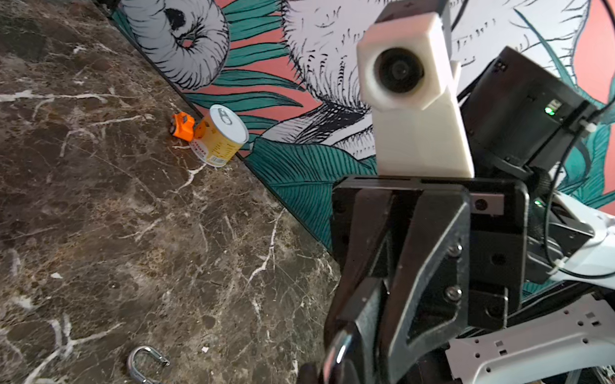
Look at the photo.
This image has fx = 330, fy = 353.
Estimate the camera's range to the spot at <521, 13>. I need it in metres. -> 0.509
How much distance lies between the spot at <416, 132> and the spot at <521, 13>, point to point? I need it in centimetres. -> 50.8
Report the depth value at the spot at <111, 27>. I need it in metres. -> 0.584
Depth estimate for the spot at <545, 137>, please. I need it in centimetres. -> 19.4
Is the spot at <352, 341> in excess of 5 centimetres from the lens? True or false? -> True.
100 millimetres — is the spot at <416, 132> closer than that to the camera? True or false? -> False.
